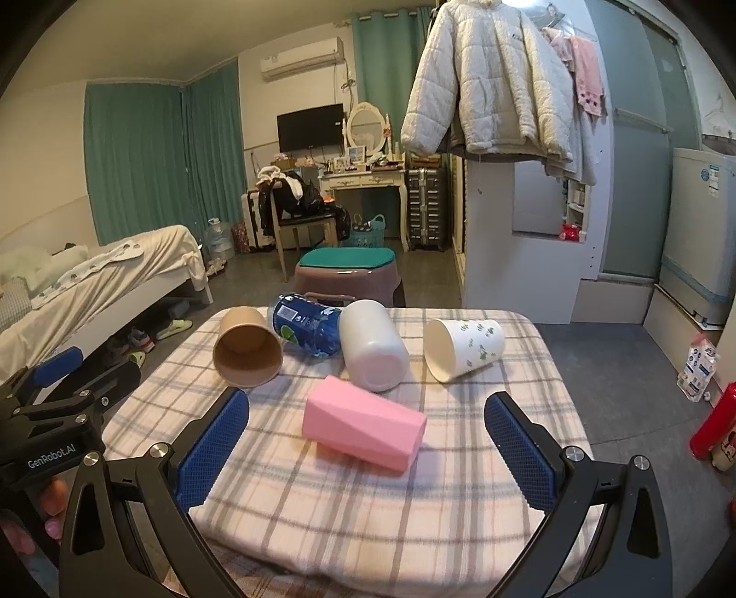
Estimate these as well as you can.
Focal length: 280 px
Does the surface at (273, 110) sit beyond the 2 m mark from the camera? yes
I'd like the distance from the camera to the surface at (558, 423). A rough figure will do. 0.23 m
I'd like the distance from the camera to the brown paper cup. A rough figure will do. 0.39 m
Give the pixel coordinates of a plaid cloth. (368, 496)
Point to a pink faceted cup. (363, 425)
